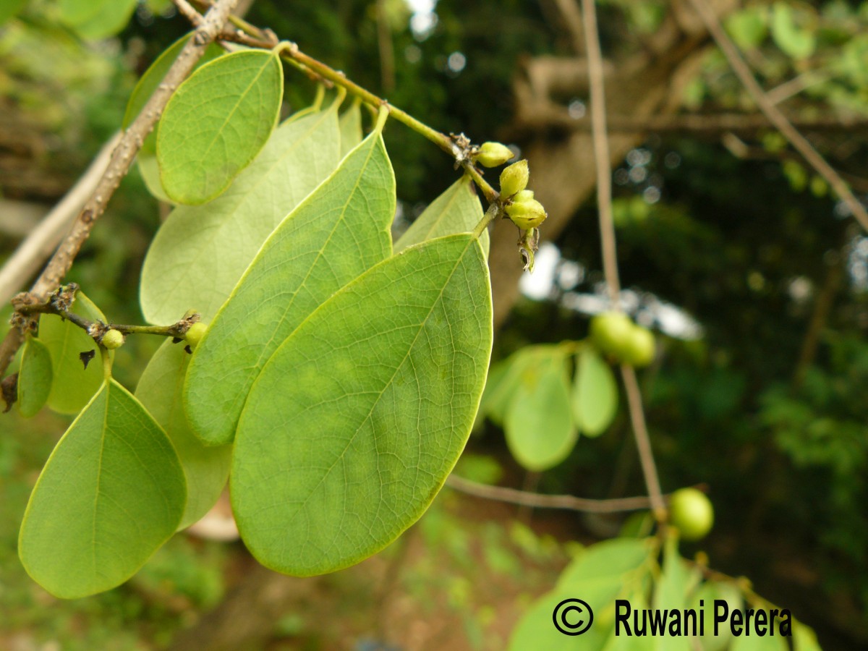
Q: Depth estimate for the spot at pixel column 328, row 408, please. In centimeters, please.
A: 10.4
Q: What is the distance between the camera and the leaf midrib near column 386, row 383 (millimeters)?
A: 106
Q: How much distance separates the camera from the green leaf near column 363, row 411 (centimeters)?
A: 10.5
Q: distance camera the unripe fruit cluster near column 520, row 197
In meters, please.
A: 0.107
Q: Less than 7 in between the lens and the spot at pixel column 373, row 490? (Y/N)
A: Y
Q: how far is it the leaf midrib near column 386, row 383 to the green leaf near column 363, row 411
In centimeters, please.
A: 0.5
